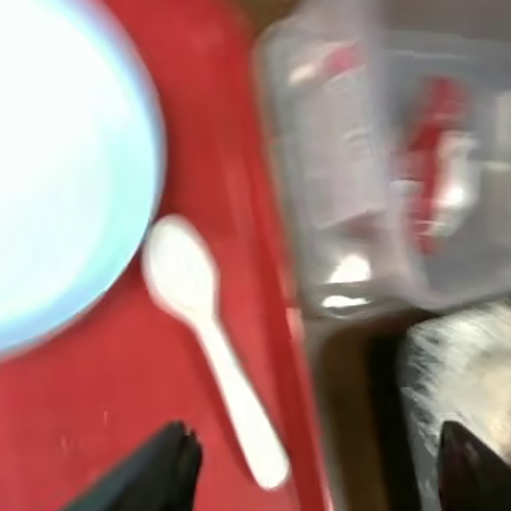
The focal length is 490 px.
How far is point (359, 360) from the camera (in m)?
0.319
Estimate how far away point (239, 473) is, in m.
0.269
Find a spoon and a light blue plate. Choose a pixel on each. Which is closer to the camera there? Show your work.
Spoon: pixel (177, 259), depth ≈ 25.7 cm
Light blue plate: pixel (0, 142), depth ≈ 22.3 cm
Comparison: 22.3 < 25.7
Closer to the camera: light blue plate
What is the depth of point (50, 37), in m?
0.233
